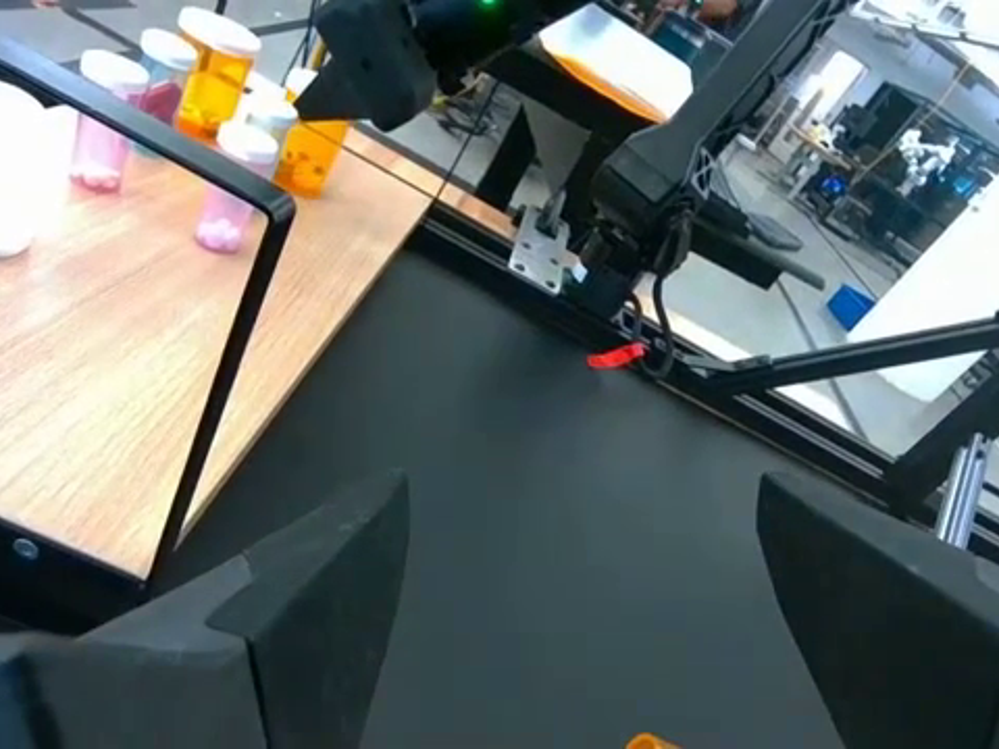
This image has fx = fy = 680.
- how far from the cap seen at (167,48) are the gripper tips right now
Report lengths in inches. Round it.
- 15 in.
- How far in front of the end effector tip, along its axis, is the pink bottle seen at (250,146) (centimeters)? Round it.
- 24 cm.
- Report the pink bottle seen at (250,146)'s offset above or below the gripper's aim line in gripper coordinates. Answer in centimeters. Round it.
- 5 cm up.
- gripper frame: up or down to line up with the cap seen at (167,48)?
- Up.
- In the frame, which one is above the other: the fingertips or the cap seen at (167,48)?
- The cap seen at (167,48).
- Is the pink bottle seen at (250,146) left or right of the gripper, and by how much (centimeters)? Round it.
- 14 cm left.
